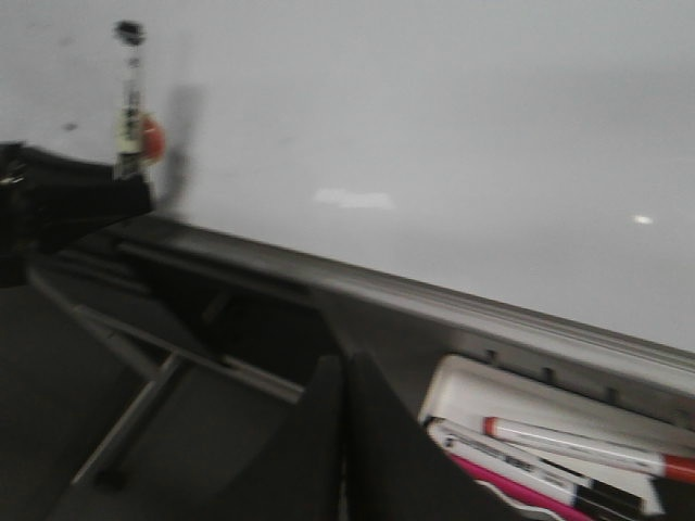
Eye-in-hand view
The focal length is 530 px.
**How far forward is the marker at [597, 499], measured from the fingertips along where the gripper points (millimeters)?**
157mm.

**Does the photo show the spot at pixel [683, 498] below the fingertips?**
Yes.

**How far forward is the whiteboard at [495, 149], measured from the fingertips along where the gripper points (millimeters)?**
165mm.

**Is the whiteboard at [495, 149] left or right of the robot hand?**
Right.

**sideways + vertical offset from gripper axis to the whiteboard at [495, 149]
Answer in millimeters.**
73mm right, 25mm up.

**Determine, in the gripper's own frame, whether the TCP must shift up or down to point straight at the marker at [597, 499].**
Down.

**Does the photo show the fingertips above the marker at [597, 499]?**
Yes.

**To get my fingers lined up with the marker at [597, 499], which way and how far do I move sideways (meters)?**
0.155m right.

